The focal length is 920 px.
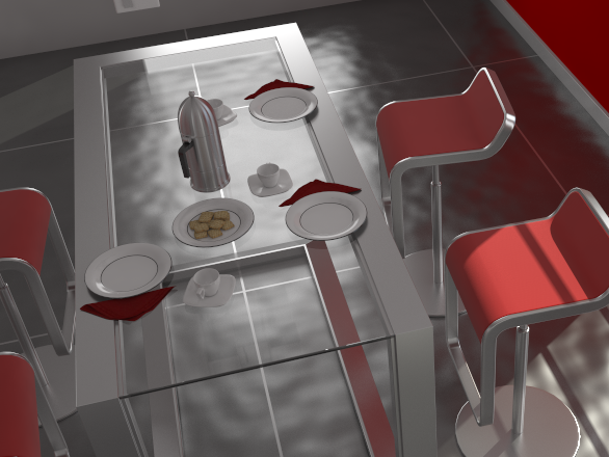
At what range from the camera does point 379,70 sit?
5.20 m

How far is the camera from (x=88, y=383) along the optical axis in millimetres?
2060

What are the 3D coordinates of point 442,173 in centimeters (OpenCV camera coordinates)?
(65, -26, 432)

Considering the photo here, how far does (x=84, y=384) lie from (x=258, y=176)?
787mm

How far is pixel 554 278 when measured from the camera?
2544mm

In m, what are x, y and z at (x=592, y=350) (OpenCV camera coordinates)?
(1.06, 0.45, 3.31)

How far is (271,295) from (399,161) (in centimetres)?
106

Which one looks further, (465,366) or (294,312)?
(465,366)

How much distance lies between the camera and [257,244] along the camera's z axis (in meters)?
2.39

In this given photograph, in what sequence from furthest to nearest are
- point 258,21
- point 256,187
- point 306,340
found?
1. point 258,21
2. point 256,187
3. point 306,340

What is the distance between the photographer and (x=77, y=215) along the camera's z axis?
2.58 m

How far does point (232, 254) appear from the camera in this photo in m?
2.37

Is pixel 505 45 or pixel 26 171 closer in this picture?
pixel 26 171

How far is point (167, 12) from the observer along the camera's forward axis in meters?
5.79

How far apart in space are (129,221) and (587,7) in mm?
2855

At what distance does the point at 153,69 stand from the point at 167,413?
3.92ft

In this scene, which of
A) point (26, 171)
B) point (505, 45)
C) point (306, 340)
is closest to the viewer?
point (306, 340)

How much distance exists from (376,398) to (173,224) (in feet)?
3.73

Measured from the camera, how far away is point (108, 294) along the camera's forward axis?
7.47 feet

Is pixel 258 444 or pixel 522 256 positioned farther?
pixel 258 444

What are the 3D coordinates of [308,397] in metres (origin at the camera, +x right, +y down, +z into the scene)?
(0.01, 0.61, 3.29)

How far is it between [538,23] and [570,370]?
2.51 meters

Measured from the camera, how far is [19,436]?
233 centimetres
